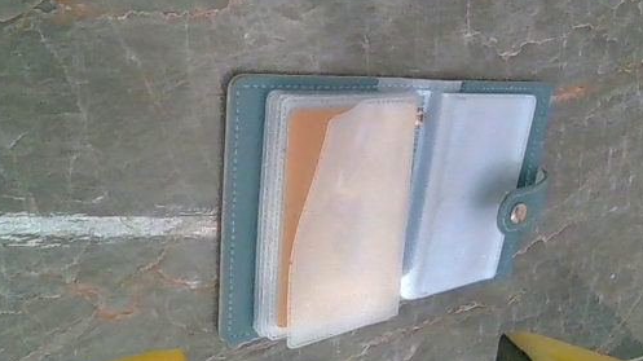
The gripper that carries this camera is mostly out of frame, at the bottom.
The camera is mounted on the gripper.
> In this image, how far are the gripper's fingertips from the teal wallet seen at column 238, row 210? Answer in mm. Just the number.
99
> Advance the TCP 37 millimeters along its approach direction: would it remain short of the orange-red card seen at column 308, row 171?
yep
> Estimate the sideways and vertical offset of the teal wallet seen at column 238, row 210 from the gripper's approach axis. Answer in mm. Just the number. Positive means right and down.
-37, 21
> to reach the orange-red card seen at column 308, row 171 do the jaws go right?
nope
